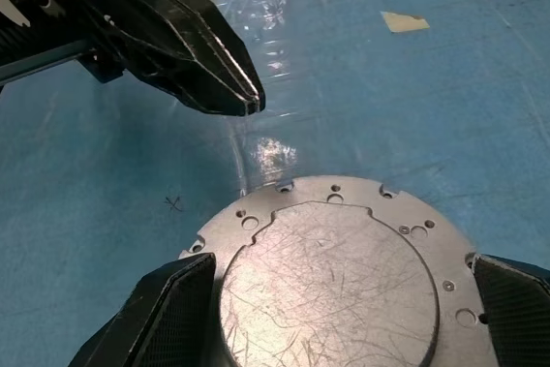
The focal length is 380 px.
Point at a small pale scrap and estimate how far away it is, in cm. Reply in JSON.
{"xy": [399, 22], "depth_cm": 24.8}
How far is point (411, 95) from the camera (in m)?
0.207
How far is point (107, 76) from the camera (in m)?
0.143
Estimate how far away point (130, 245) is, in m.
0.168
